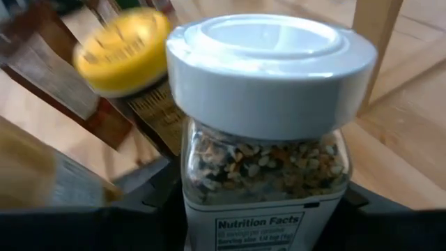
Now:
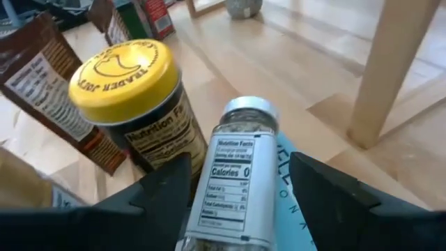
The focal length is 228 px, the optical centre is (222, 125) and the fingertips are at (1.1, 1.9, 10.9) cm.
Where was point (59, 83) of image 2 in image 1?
[61, 66]
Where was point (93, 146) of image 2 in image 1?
[98, 124]
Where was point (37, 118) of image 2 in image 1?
[44, 99]
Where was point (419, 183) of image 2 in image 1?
[407, 147]
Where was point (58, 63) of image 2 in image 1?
[58, 46]
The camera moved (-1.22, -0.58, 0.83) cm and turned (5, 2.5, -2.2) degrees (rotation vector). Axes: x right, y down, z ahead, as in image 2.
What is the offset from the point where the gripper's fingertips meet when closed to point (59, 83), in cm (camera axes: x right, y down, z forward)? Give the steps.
In image 1: (61, 66)
Lens distortion: small
With the camera's turn undone = (61, 66) rotated by (-5, -2.5, 2.2) degrees = (51, 79)
Shift in x = 51 - 59 = -8 px, too small to triangulate
Depth by eye ~ 17.1 cm
Right of the camera ~ -12.4 cm
Down from the camera ~ -3.1 cm
From the fingertips = (right, down, depth) - fingertips = (-12.4, -3.1, 17.1) - (1.1, 1.9, 10.9) = (-13.5, -5.0, 6.2) cm
Would closing now pinch that exact spot? no
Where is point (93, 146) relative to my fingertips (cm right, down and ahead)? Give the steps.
In image 1: (98, 124)
Lens distortion: small
With the camera's turn undone = (98, 124) rotated by (-5, -2.5, 2.2) degrees = (84, 139)
Shift in x = 84 - 93 = -9 px, too small to triangulate
Depth by eye ~ 19.0 cm
Right of the camera = (x - centre x) * depth / focal length = (93 - 222) * 19.0 / 228 = -10.8 cm
Down from the camera = (y - centre y) * depth / focal length = (146 - 125) * 19.0 / 228 = 1.8 cm
From the fingertips = (right, down, depth) - fingertips = (-10.8, 1.8, 19.0) - (1.1, 1.9, 10.9) = (-11.9, -0.1, 8.1) cm
Would closing now pinch that exact spot? no
